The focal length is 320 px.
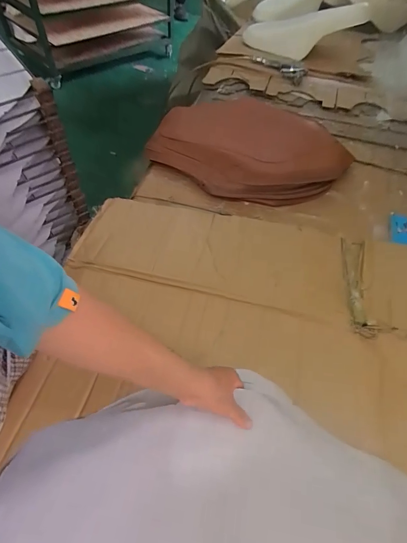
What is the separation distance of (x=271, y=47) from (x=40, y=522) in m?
1.618

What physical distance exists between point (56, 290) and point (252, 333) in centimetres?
36.6

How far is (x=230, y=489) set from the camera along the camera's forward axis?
1.478ft

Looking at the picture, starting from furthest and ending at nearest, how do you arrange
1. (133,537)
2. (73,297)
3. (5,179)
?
(5,179), (133,537), (73,297)

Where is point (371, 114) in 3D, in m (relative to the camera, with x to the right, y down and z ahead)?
(0.580, -0.542, 1.099)

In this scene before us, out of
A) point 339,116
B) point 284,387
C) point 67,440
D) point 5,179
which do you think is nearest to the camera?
point 67,440

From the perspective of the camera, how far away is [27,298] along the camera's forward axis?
0.297 m

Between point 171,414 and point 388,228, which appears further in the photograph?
point 388,228

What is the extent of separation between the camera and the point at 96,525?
0.427 meters

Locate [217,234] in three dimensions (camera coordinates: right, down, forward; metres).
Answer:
(0.033, -0.084, 0.723)

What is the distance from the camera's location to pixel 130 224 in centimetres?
73.3

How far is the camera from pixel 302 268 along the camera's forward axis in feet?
2.199

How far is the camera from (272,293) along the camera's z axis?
624 mm

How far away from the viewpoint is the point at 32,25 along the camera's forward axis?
2.141m

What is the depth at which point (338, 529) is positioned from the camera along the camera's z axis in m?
0.415

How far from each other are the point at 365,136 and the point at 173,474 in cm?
110.4

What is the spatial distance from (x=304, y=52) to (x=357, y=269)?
1.107m

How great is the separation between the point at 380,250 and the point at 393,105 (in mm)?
681

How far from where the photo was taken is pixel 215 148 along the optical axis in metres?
0.861

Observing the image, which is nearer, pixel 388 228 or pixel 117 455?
pixel 117 455

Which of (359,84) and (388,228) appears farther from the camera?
(359,84)

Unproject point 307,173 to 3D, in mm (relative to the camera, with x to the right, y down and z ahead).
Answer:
(276, -261, 844)

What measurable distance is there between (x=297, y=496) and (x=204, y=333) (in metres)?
0.284
